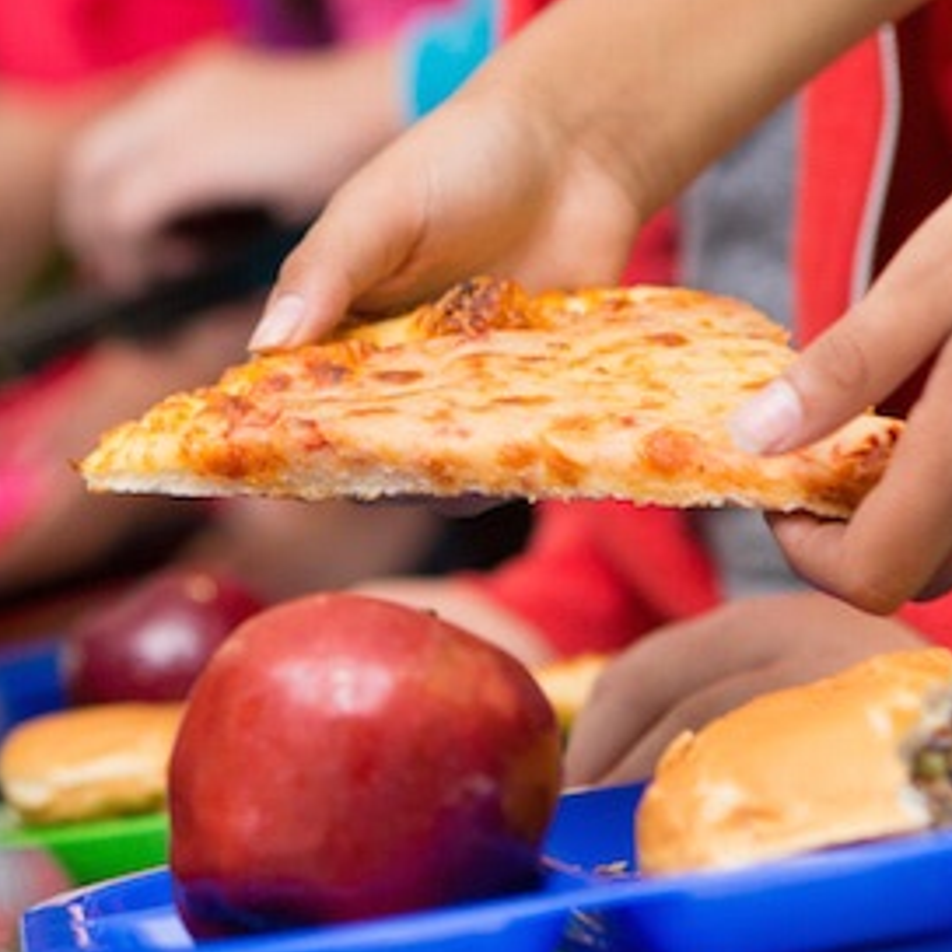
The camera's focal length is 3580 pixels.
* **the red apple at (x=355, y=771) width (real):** 2.9in
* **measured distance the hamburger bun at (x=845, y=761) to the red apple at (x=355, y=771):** 3.6in
